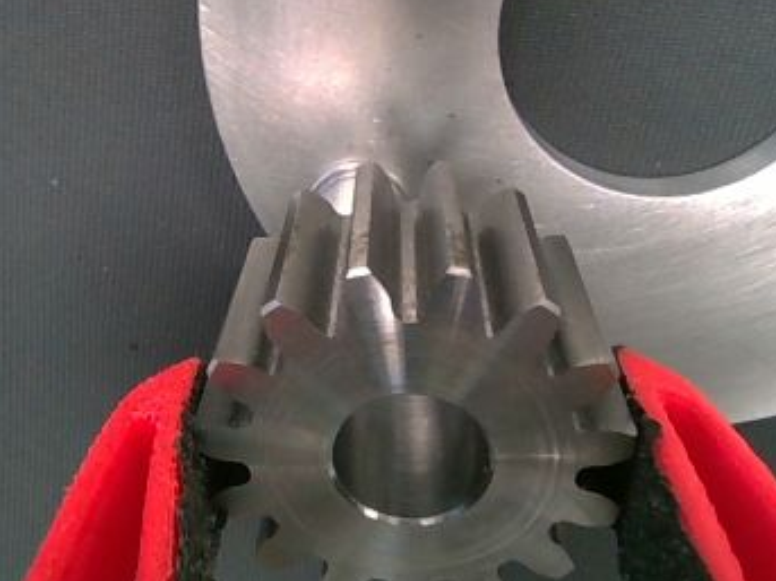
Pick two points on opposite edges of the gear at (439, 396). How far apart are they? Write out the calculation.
True size ≈ 4.0 cm
Edges: (220, 337), (632, 449)
Apparent size = √((632 − 220)² + (449 − 337)²) = 427 px
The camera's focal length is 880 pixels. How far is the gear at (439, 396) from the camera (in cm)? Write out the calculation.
Distance from the camera = focal length × true size / apparent size = 880 × 4.0 / 427 = 8.2 cm
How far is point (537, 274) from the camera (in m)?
0.081
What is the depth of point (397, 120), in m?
0.126
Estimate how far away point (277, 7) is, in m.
0.120
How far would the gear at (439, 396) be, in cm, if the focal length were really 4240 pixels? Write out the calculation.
Distance from the camera = focal length × true size / apparent size = 4240 × 4.0 / 427 = 39.7 cm
